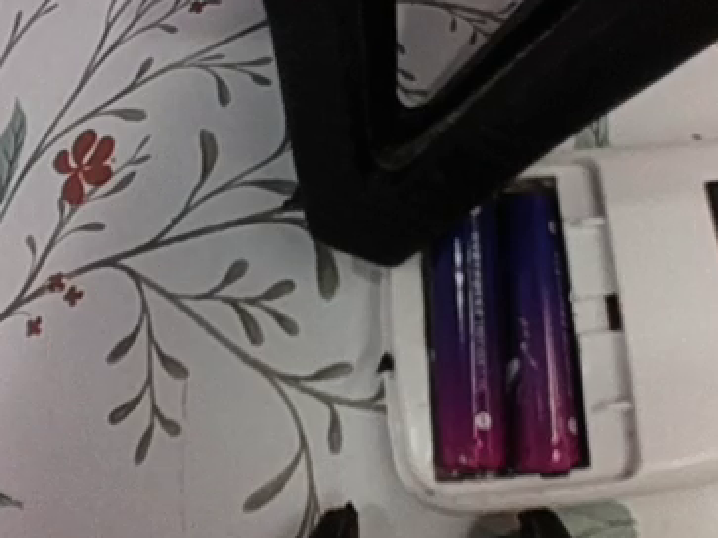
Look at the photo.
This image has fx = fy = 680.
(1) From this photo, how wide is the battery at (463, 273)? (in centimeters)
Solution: 1.0 cm
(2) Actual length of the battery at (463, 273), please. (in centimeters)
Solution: 3.7 cm
